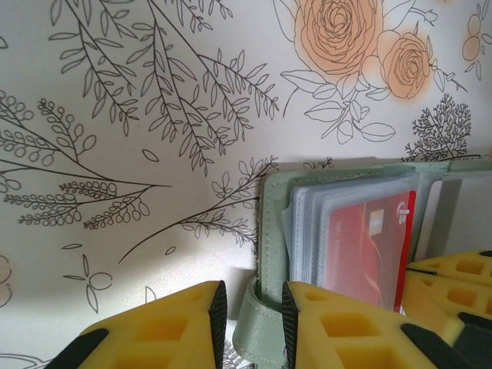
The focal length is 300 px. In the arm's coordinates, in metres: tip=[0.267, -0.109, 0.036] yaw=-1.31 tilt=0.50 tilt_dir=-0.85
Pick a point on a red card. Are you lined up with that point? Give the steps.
Red card: pixel (367, 245)
Spot straight below the gripper: (226, 261)
Offset right in the image: about 0.057 m
Offset up in the image: about 0.001 m
Image right, in the arm's axes = (cos(yaw), sin(yaw)) = (cos(-1.31), sin(-1.31)) = (0.258, -0.966)
Image up, in the arm's axes = (-sin(yaw), cos(yaw)) = (0.966, 0.258)
Move = offset right * image right + offset up * image up = 0.057 * (0.258, -0.966) + 0.001 * (0.966, 0.258) = (0.016, -0.055) m
Target = tip + move = (0.267, -0.109) + (0.016, -0.055) = (0.283, -0.164) m
Length of the move = sqrt(0.016^2 + (-0.055)^2) = 0.057 m
Lined up (within 0.02 m)? 0.057 >= 0.02, so no
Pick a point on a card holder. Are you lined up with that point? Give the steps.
Card holder: pixel (258, 334)
Spot straight below the gripper: (226, 261)
Offset right in the image: about 0.008 m
Offset up in the image: about -0.027 m
Image right, in the arm's axes = (cos(yaw), sin(yaw)) = (cos(-1.31), sin(-1.31)) = (0.258, -0.966)
Image up, in the arm's axes = (-sin(yaw), cos(yaw)) = (0.966, 0.258)
Move = offset right * image right + offset up * image up = 0.008 * (0.258, -0.966) + (-0.027) * (0.966, 0.258) = (-0.024, -0.015) m
Target = tip + move = (0.267, -0.109) + (-0.024, -0.015) = (0.243, -0.124) m
Length of the move = sqrt((-0.024)^2 + (-0.015)^2) = 0.028 m
Lined up (within 0.02 m)? 0.028 >= 0.02, so no
